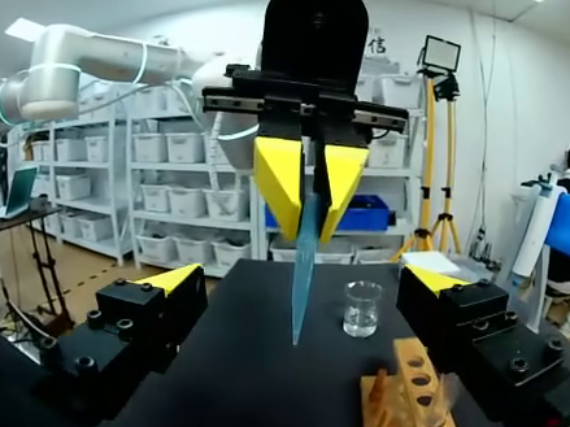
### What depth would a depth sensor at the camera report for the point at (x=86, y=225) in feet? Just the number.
7.8

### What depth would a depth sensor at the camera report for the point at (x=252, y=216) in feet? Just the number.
6.4

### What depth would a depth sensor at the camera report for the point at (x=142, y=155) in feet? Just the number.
6.7

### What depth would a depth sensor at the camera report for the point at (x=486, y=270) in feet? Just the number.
1.7

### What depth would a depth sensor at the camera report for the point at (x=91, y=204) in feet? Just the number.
7.5

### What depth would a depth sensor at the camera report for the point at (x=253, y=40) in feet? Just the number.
7.2

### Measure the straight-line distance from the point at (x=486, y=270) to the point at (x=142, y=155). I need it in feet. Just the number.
7.7

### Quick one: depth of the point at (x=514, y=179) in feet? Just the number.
6.6

